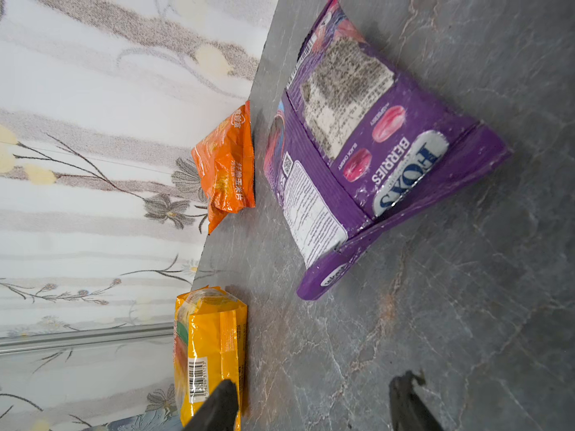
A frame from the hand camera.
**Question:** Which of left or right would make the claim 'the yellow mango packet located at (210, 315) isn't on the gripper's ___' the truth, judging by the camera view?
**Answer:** right

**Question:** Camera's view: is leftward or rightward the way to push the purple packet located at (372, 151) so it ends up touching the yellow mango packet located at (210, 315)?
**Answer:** leftward

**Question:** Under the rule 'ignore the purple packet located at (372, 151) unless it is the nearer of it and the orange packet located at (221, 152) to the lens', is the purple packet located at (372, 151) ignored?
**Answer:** no

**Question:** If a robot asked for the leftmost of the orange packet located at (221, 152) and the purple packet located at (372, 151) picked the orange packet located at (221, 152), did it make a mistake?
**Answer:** no

